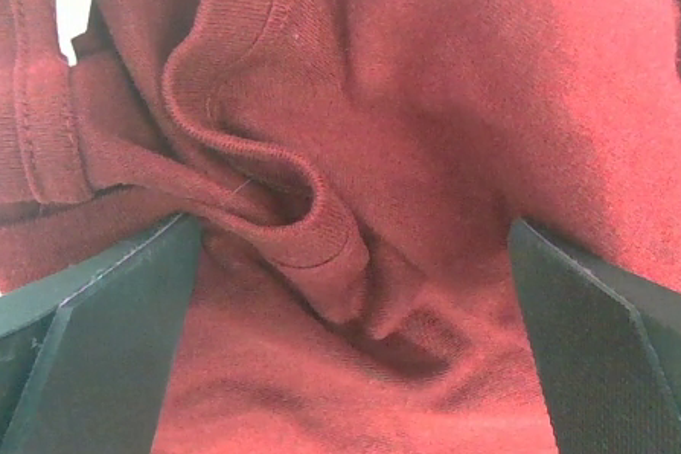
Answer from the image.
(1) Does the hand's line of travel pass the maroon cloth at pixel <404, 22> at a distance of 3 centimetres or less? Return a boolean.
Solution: false
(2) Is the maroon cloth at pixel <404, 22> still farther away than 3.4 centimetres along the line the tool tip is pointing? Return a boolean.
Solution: false
